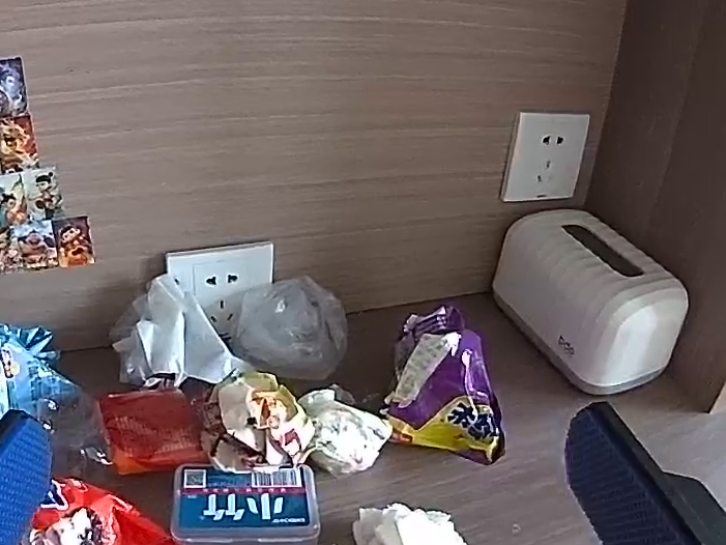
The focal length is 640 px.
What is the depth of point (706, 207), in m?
0.454
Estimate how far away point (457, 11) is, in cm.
46.0
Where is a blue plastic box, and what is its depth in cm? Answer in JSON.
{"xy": [247, 510], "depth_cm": 34.2}
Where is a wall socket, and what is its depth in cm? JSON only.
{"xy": [547, 158], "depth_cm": 55.1}
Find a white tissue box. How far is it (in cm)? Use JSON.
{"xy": [593, 303], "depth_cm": 46.1}
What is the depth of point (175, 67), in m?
0.418
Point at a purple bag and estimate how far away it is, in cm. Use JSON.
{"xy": [447, 383], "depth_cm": 41.4}
